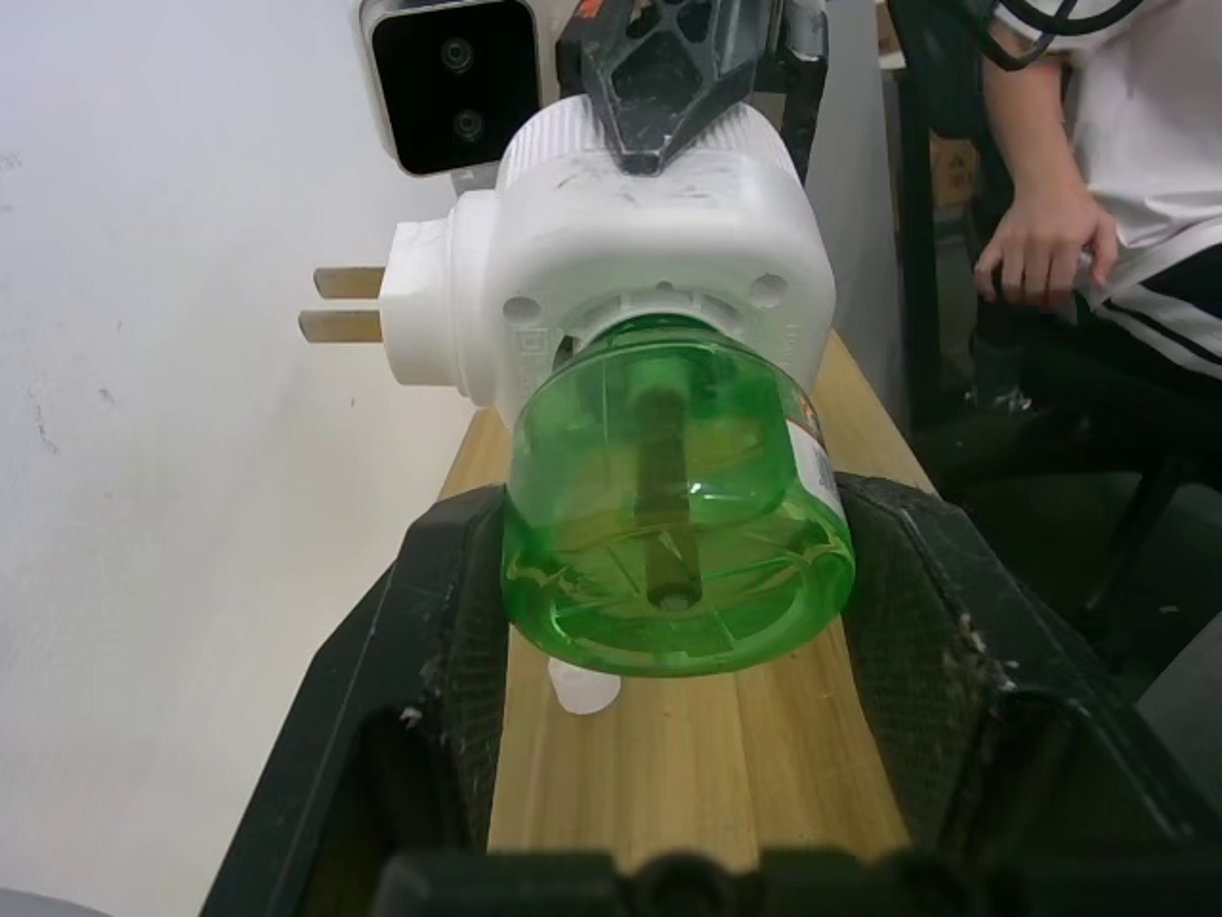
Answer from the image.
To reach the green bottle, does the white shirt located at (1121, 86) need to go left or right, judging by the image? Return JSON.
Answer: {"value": "left"}
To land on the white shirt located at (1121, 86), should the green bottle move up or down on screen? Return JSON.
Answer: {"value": "up"}
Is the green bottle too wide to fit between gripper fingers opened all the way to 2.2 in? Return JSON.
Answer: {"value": false}
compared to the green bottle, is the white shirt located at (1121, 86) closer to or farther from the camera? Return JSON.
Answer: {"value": "farther"}
